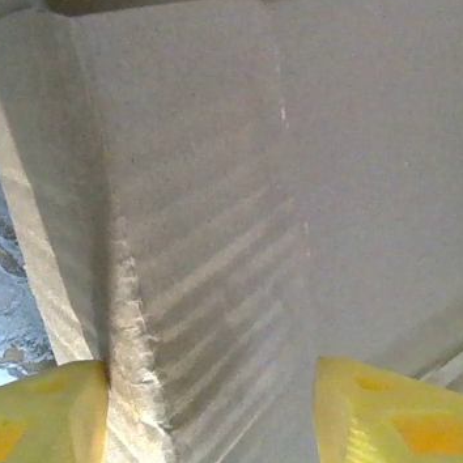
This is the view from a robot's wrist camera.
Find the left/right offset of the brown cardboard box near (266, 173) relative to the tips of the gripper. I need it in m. That's 0.011 metres to the right.
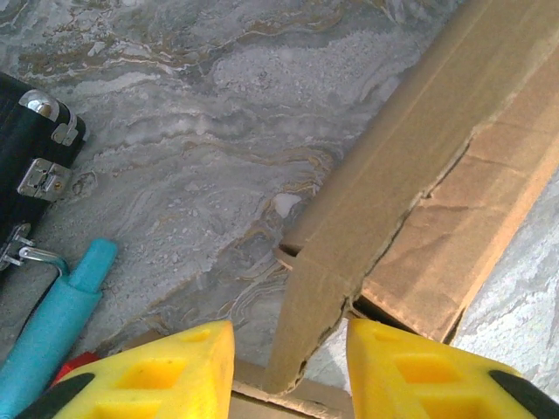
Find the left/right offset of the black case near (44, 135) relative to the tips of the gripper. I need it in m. That's 0.159 metres to the left.
